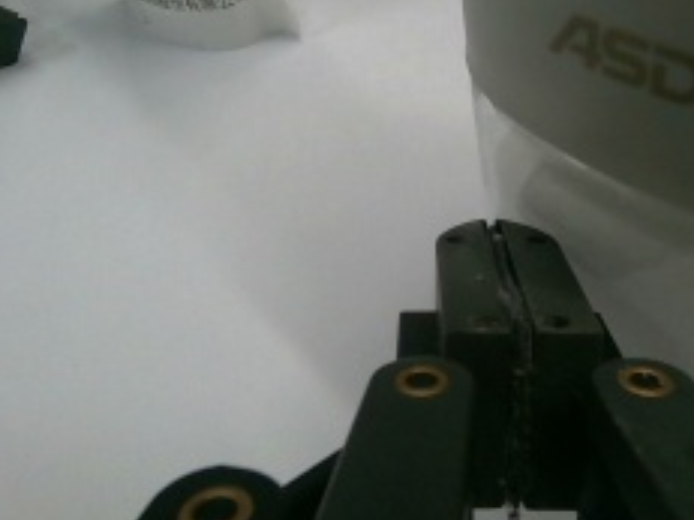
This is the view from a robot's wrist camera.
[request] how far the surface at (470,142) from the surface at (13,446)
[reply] ~13.4 cm.
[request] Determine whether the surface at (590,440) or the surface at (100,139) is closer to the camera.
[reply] The surface at (590,440).
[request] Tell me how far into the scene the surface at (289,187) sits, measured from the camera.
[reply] ~18.7 cm.
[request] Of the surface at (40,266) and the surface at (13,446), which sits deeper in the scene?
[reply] The surface at (40,266).
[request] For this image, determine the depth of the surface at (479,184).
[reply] ~17.1 cm.
